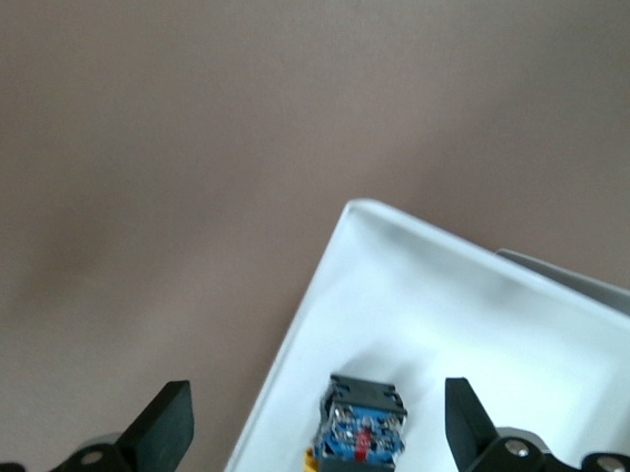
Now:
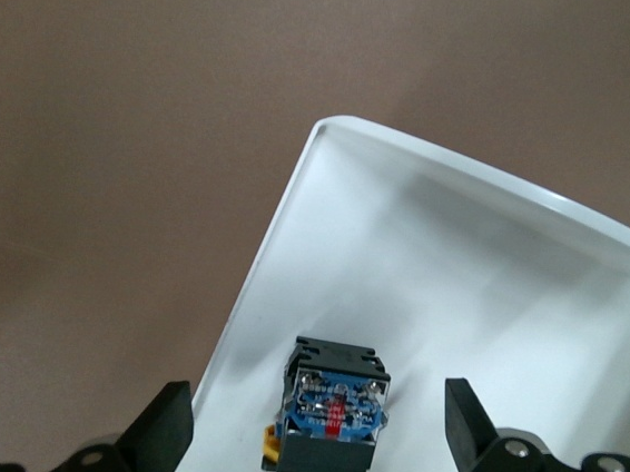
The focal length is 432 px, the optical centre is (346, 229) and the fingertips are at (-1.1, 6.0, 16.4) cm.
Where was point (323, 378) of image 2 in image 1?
[353, 412]
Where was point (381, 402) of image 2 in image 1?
[400, 432]
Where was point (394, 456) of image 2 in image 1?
out of view
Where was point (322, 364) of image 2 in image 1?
[351, 400]
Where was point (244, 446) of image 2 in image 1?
[287, 464]
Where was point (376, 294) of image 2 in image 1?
[396, 340]
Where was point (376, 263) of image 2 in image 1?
[396, 315]
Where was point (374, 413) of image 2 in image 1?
[394, 441]
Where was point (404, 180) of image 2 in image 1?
[419, 249]
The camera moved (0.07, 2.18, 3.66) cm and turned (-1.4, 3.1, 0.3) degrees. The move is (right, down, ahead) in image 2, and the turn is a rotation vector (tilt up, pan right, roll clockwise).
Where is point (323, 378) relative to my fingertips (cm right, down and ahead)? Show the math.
Same point in image 1: (353, 412)
Lens distortion: small
Corrected for the turn = (353, 412) rotated by (1.4, -3.1, -0.3) degrees = (331, 400)
Parallax in y = 400 − 378 = 22 px
Pixels from centre = 400 − 229 = 171 px
Depth = (focal length × move down − pixels from centre × move ahead) / parallax = (432 × 2.18 − 171 × 3.66) / 22 = (941.76 − 625.86) / 22 = 315.9 / 22 = 14.4 cm
Right of the camera = (x − centre x) × depth / focal length = (323 − 346) × 14.4 / 432 = -0.8 cm
Down from the camera = (y − centre y) × depth / focal length = (378 − 229) × 14.4 / 432 = 5.0 cm
Offset = (right, down, depth) − fingertips = (-0.8, 5.0, 14.4) − (-1.1, 6.0, 16.4) = (0.3, -1.0, -2.0) cm
Between the fingers? maybe
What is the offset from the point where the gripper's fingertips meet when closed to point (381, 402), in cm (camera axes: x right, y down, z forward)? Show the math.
Same point in image 1: (400, 432)
Lens distortion: small
Corrected for the turn = (400, 432) rotated by (1.4, -3.1, -0.3) degrees = (377, 418)
Parallax in y = 418 − 402 = 16 px
Pixels from centre = 418 − 229 = 189 px
Depth = (focal length × move down − pixels from centre × move ahead) / parallax = (432 × 2.18 − 189 × 3.66) / 16 = (941.76 − 691.74) / 16 = 250.02 / 16 = 15.6 cm
Right of the camera = (x − centre x) × depth / focal length = (381 − 346) × 15.6 / 432 = 1.3 cm
Down from the camera = (y − centre y) × depth / focal length = (402 − 229) × 15.6 / 432 = 6.2 cm
Offset = (right, down, depth) − fingertips = (1.3, 6.2, 15.6) − (-1.1, 6.0, 16.4) = (2.4, 0.2, -0.8) cm
Between the fingers? maybe
